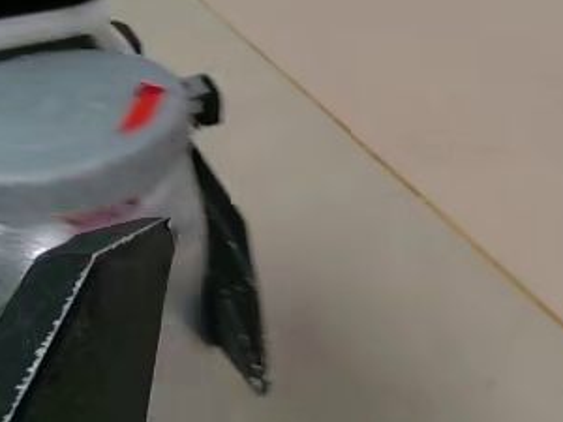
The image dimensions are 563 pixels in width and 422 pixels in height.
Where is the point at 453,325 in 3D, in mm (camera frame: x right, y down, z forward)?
(86, 57, 367)

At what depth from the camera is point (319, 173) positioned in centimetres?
46.3

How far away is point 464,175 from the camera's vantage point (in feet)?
1.512

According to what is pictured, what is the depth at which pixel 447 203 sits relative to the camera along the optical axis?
1.439ft

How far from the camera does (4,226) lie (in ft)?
0.437

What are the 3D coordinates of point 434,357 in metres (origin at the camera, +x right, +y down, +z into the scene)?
(0.073, 0.069, 0.350)

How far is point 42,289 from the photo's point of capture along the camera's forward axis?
74mm

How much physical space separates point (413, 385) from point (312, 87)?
0.887 ft

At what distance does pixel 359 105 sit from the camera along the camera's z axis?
0.523 meters

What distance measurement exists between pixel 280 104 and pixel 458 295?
21.0cm

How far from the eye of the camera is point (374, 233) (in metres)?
0.419

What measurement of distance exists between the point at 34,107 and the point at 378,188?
0.324 m

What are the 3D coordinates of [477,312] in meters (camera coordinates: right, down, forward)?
(0.100, 0.052, 0.372)

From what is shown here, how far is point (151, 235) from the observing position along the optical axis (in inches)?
3.76

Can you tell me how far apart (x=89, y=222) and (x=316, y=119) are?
1.272 feet

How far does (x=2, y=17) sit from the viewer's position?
173mm
